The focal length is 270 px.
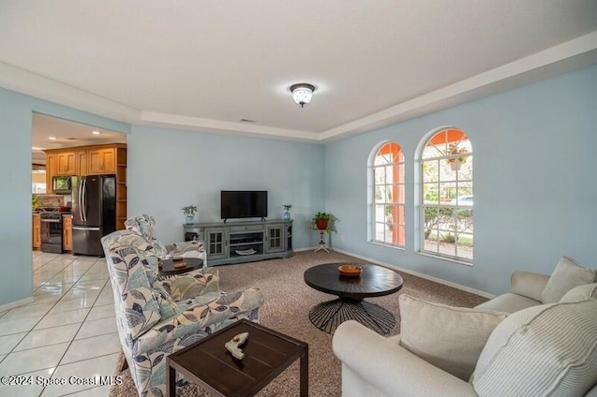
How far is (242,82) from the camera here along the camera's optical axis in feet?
11.3

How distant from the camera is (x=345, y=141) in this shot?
6.11 meters

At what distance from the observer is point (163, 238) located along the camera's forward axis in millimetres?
5124

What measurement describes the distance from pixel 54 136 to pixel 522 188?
322 inches

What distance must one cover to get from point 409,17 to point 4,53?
12.7 feet

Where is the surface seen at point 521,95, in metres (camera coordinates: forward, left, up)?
(3.24, -2.63, 1.21)

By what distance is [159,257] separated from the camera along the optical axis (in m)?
3.35

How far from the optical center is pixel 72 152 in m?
6.45

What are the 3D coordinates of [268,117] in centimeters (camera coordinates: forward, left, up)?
(494, 54, 146)

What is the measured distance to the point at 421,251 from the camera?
4.53 m

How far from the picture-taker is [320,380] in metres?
1.97

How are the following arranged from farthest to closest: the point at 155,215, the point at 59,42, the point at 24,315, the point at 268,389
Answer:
the point at 155,215 > the point at 24,315 > the point at 59,42 > the point at 268,389

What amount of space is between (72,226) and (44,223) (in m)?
0.83

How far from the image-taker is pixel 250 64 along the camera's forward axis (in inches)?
116

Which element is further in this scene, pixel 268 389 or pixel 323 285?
pixel 323 285

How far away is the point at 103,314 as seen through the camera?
3111 millimetres

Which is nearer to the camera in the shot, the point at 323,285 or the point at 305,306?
the point at 323,285

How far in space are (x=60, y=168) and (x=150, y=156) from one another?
3434 millimetres

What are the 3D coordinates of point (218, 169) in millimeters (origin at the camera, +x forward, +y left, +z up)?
(5610, 1631, 604)

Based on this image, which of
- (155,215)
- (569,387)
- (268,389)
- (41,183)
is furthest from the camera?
(41,183)

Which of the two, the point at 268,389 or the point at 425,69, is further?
the point at 425,69

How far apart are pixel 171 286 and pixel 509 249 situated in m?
3.87

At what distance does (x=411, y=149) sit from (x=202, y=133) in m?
3.92
